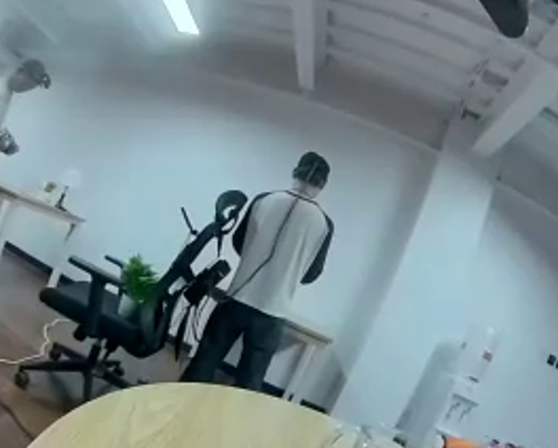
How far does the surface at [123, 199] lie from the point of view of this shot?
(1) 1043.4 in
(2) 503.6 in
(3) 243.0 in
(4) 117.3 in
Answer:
(4)
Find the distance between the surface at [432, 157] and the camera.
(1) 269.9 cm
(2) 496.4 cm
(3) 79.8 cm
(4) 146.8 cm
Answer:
(1)
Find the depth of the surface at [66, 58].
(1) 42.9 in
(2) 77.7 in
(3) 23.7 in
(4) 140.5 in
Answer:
(4)
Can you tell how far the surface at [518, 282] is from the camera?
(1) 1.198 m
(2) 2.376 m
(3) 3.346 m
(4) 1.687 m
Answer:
(2)
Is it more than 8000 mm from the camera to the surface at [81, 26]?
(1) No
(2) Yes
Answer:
(1)
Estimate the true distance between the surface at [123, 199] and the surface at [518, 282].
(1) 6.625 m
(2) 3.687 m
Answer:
(2)
